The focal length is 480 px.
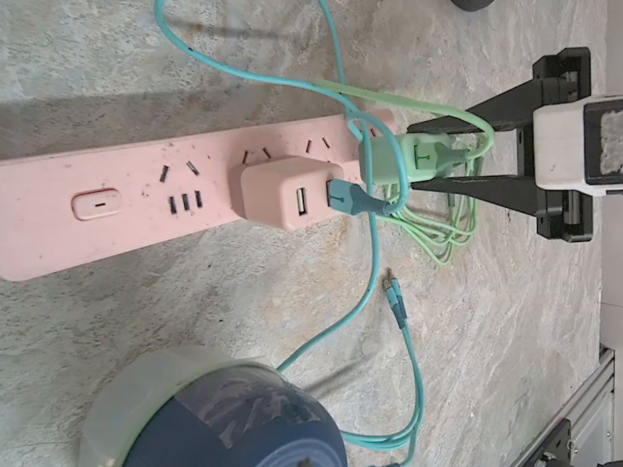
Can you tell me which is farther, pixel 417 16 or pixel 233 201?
pixel 417 16

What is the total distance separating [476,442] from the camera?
1.604 ft

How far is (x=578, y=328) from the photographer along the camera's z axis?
0.64 metres

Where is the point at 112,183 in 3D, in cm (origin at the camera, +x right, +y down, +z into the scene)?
(-8.0, -2.1, 23.3)

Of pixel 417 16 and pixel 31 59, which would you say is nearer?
pixel 31 59

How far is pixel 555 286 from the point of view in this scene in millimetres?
580

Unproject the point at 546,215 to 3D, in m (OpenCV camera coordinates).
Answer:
(0.143, -0.009, 0.266)

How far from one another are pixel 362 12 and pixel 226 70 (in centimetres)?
11.8

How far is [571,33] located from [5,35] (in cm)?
57.2

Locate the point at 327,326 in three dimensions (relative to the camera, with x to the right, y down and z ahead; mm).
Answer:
(15, 62, 350)

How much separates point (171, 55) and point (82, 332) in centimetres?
13.3

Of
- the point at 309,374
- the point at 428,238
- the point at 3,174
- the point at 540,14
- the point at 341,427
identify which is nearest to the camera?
the point at 3,174

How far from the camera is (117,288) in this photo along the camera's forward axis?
266 mm

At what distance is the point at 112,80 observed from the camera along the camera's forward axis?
255 mm

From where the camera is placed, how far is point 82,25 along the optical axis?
245mm

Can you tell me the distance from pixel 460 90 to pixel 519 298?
0.25m

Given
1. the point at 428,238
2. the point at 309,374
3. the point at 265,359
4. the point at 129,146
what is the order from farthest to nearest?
the point at 428,238
the point at 309,374
the point at 265,359
the point at 129,146

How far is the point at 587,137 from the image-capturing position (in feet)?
0.62

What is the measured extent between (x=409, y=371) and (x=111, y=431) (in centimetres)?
24.6

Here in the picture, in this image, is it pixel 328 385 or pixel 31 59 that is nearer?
pixel 31 59

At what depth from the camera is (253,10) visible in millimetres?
291

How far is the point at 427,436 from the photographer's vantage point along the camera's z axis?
43.5cm

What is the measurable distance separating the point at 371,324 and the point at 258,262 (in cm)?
11.2
